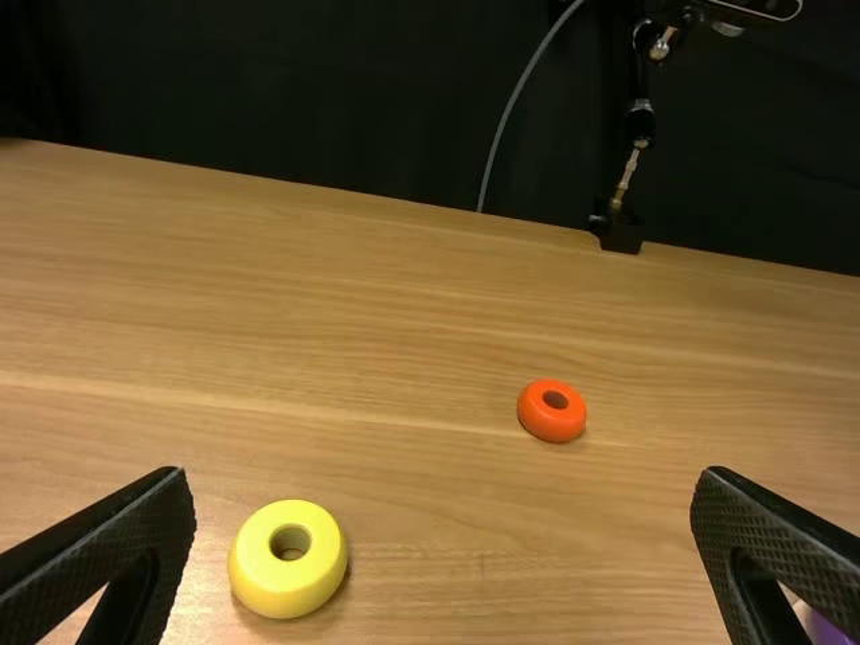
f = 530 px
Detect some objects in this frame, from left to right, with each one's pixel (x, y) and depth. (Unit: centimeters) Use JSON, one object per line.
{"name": "yellow ring", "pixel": [270, 586], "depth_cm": 20.2}
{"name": "orange ring", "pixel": [550, 410], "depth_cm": 32.0}

